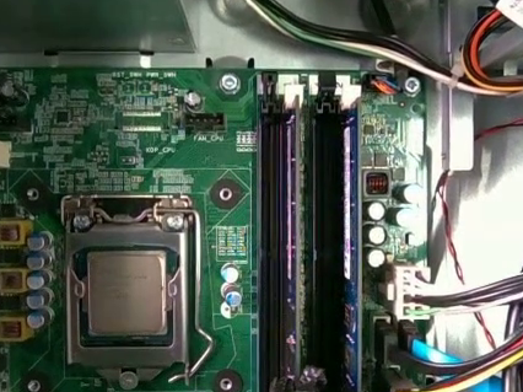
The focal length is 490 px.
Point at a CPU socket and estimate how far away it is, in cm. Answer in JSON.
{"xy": [131, 259], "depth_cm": 18.6}
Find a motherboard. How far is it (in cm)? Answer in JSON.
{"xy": [65, 323], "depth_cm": 18.9}
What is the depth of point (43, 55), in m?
0.198
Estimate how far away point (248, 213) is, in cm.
19.3
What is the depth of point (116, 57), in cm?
19.6
